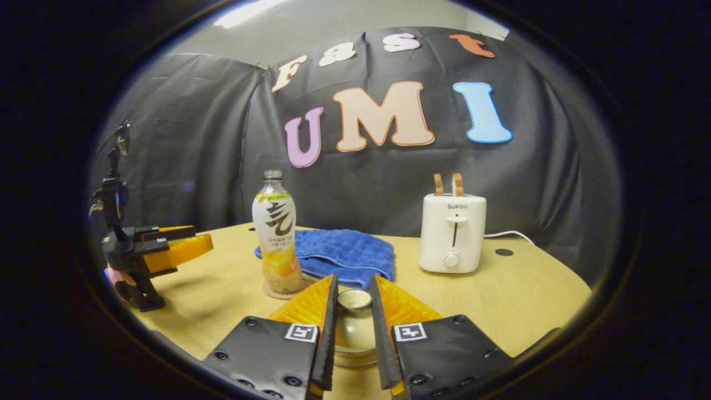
(1) Which of the point at x=339, y=171 and the point at x=405, y=305 is at the greater distance from the camera?
Solution: The point at x=339, y=171.
(2) Work out how far the point at x=257, y=171 is from the camera's viewpoint. Roughly is fine. Don't use digits.
Solution: Thirty-eight inches.
(3) distance camera the point at x=304, y=146
Roughly is fine. Don't use digits.
Solution: Thirty-four inches.
(4) How far is the point at x=338, y=226 from where the picture was taken? Roughly is fine. Don't use digits.
Solution: Thirty-three inches.
(5) What's the depth to the point at x=319, y=191? Roughly is fine. Don't use digits.
Solution: Thirty-four inches.
(6) For this image, determine the depth of the point at x=416, y=78. Roughly is fine. Don't use digits.
Solution: Twenty-two inches.
(7) What's the length of the vector from the point at x=338, y=226 to the point at x=257, y=171? Roughly is fine. Don't use digits.
Solution: Twenty-five inches.
